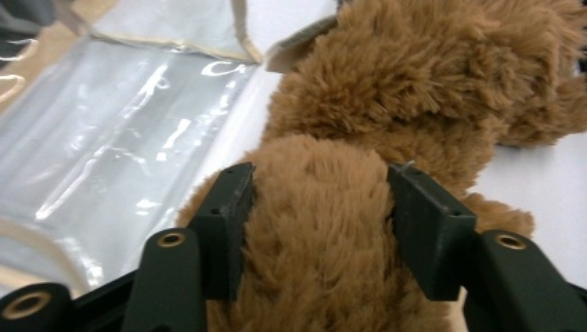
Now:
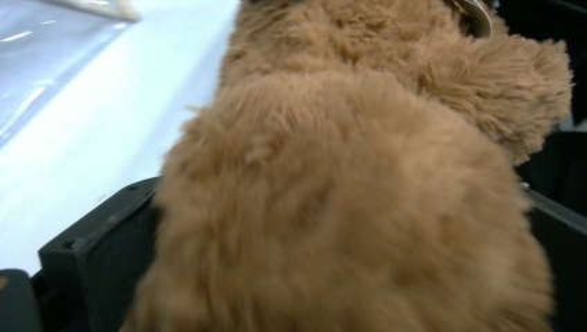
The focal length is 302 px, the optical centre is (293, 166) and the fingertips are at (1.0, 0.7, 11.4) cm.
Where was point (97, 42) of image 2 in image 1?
[233, 89]
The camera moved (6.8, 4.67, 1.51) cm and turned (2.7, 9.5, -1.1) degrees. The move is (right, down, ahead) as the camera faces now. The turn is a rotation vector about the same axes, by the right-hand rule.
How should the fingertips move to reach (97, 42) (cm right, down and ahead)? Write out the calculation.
Match in image 1: (233, 89)
Lens distortion: small
Corrected for the turn = (233, 89) rotated by (-2.7, -9.5, 1.1) degrees = (181, 99)
Parallax in x = 181 - 97 = 84 px
Pixels from centre = 181 - 293 = -112 px
Depth = (focal length * move right - pixels from centre * move ahead) / parallax = (302 * 6.8 - (-112) * 1.51) / 84 = (2053.6 - (-169.12)) / 84 = 2222.72 / 84 = 26.5 cm
Right of the camera ~ -17.5 cm
Down from the camera ~ -11.0 cm
Offset = (right, down, depth) - fingertips = (-17.5, -11.0, 26.5) - (1.0, 0.7, 11.4) = (-18.5, -11.7, 15.1) cm
Between the fingers? no
